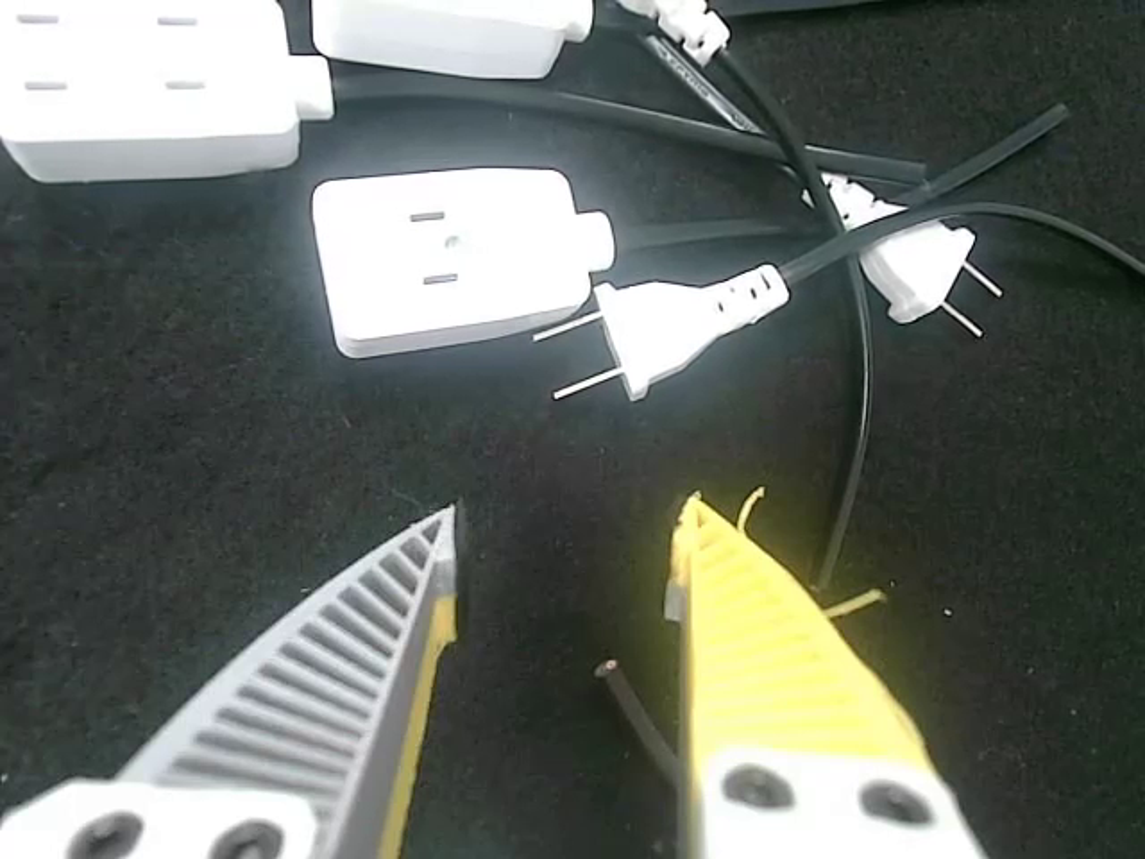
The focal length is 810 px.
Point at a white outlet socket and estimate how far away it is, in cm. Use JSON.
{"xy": [448, 256], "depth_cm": 15.0}
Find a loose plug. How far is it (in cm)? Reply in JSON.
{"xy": [671, 330], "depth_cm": 16.4}
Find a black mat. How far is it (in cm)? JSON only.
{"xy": [161, 535], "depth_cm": 15.4}
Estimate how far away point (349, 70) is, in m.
0.163
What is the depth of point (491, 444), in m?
0.168
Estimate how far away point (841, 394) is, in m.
0.186
